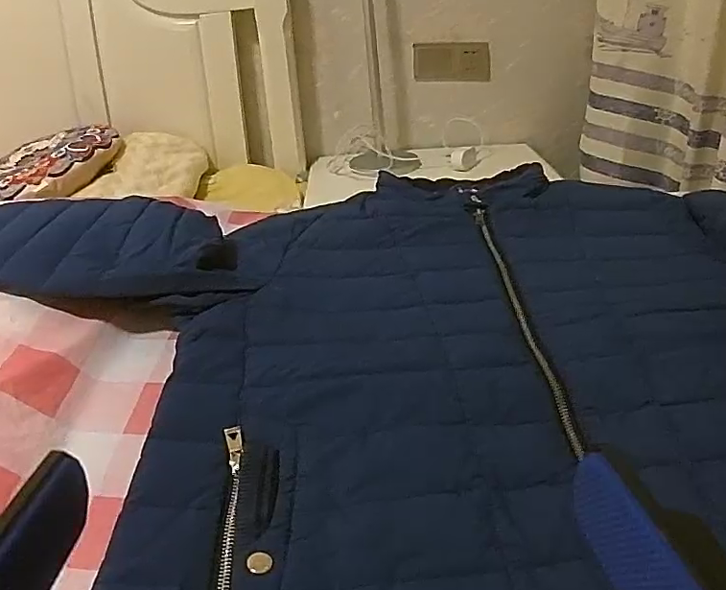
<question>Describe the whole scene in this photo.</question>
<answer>A dark blue quilted jacket is spread out on a bed with a red and white checked cover. Behind it are some cushions, a pale headboard and a light-coloured surface with white cables on it. A striped curtain hangs on the right, and the tips of a gripper show at the lower edges.</answer>
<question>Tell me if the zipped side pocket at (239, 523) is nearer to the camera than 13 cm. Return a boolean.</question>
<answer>False</answer>
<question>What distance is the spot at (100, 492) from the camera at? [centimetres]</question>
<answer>Roughly 32.6 cm.</answer>
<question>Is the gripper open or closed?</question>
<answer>Open</answer>
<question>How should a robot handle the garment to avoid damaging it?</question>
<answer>Grip the fabric gently, avoiding the zips</answer>
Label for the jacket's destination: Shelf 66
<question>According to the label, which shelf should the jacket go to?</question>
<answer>The jacket should go to shelf 66.</answer>
